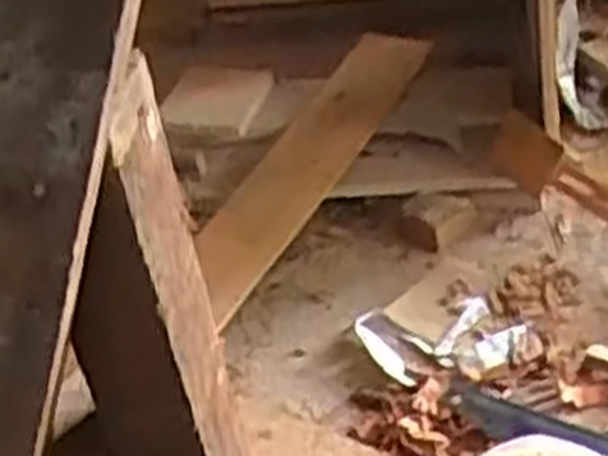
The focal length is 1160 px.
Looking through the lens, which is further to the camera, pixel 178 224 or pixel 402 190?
pixel 402 190

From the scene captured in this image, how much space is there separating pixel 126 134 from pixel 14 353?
0.314 ft

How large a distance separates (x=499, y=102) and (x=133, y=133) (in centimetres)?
93.7

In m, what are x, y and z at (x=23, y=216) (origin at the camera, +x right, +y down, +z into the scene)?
(-0.099, -0.004, 0.420)

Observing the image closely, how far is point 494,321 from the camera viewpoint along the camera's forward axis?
1.121m

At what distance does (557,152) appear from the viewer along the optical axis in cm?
126.7

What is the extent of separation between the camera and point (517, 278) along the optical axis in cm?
118.0

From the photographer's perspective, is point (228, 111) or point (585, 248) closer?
point (585, 248)

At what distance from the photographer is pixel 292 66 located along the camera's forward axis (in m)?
1.417

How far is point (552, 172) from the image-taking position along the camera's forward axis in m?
1.253

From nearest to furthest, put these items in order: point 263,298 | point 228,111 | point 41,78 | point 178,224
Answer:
1. point 41,78
2. point 178,224
3. point 263,298
4. point 228,111

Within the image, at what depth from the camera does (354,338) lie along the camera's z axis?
113.7 cm

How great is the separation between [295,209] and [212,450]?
703 millimetres

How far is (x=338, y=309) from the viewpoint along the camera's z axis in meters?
1.189

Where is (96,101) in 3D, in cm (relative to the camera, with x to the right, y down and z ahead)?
(-6.9, -4.2, 39.3)

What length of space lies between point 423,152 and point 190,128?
0.259 m

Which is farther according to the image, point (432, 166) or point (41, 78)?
point (432, 166)

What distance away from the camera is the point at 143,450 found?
573 millimetres

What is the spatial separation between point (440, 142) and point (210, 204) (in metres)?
0.268

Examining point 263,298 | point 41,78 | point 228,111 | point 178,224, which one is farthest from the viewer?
point 228,111

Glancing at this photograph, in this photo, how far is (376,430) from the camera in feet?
3.328

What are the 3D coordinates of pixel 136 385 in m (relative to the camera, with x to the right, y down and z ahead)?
(-0.080, 0.075, 0.555)

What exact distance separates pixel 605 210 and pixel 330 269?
12.06 inches
